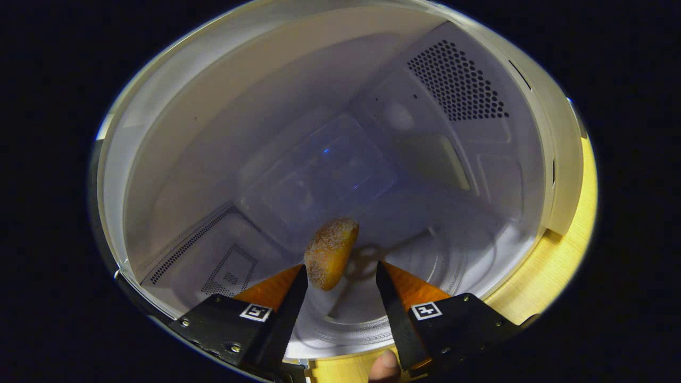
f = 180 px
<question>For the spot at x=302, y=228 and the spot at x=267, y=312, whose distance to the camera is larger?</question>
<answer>The spot at x=302, y=228</answer>
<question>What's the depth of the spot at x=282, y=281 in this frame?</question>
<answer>0.111 meters</answer>
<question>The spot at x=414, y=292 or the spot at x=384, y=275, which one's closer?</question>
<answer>The spot at x=414, y=292</answer>
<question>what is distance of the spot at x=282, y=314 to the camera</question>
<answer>0.074 meters</answer>
